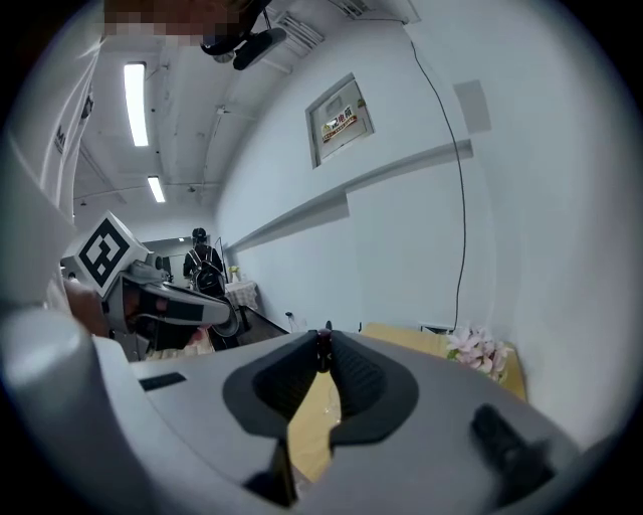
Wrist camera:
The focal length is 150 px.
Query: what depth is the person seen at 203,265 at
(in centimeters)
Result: Roughly 139.6 centimeters.
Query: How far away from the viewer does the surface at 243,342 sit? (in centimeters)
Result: Roughly 189.6 centimeters.
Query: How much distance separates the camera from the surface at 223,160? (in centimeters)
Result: Roughly 235.7 centimeters.
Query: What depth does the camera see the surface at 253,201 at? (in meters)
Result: Roughly 1.700 meters.
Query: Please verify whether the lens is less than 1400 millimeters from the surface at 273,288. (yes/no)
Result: No.
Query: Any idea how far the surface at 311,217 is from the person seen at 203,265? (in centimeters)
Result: Roughly 128.6 centimeters.
